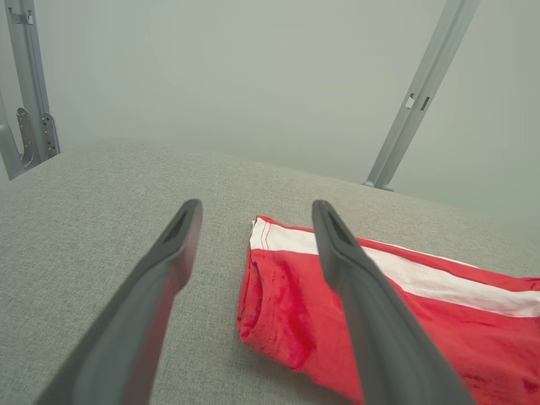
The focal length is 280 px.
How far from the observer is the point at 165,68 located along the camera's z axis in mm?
674

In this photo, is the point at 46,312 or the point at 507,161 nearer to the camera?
the point at 46,312

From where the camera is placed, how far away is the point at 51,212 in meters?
0.271

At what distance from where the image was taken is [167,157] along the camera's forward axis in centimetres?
42.6

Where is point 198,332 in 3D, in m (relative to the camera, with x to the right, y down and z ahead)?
(-0.054, 0.099, 0.207)

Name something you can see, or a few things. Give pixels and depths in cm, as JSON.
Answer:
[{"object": "shorts", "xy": [470, 330], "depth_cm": 23.8}]

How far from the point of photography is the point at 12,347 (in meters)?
0.167

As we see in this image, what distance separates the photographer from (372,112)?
726 mm

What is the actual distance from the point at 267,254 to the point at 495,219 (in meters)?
0.478

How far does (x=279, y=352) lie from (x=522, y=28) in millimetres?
875

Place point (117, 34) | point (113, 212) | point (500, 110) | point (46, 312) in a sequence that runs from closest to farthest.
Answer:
point (46, 312) < point (113, 212) < point (117, 34) < point (500, 110)

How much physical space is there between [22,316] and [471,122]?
951 millimetres

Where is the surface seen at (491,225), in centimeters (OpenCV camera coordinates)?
(36.8, 3.9, 47.4)

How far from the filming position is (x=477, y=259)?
361mm

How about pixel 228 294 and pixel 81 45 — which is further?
pixel 81 45

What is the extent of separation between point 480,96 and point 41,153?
125.6cm

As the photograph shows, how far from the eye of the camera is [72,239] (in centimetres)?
24.7

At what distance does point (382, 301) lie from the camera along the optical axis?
0.068 metres
